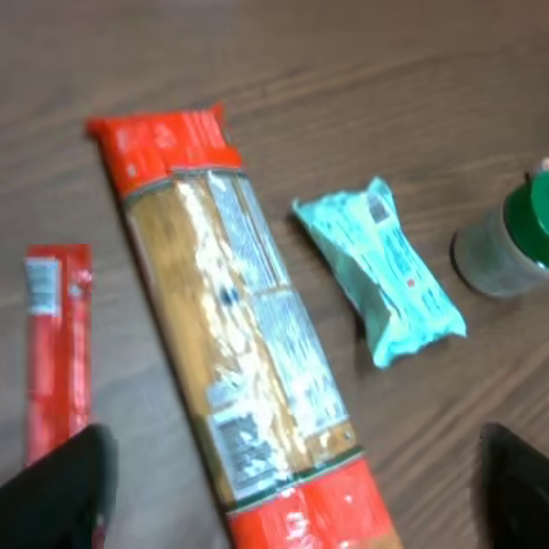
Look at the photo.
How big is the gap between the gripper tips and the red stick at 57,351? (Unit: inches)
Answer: around 8 inches
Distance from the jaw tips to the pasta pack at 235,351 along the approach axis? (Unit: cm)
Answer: around 15 centimetres
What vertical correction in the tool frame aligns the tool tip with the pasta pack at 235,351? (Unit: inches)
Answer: down: 3 inches
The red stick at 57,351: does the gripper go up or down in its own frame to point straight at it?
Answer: down
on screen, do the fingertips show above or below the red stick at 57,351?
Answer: below
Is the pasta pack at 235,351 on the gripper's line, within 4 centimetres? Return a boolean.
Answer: false
